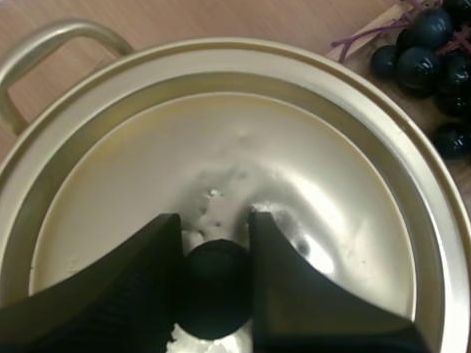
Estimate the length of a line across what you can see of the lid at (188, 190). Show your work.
True size ≈ 16.0 cm
Edges: (2, 166), (469, 227)
Apparent size = √((469 - 2)² + (227 - 166)²) = 471 px
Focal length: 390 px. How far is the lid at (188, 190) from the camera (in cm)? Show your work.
Depth = focal length · true size / apparent size = 390 · 16.0 / 471 = 13.2 cm
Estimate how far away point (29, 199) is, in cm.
12.9
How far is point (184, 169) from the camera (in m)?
0.142
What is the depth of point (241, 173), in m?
0.143
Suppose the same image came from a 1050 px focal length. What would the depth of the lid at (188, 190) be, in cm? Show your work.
Depth = focal length · true size / apparent size = 1050 · 16.0 / 471 = 35.7 cm
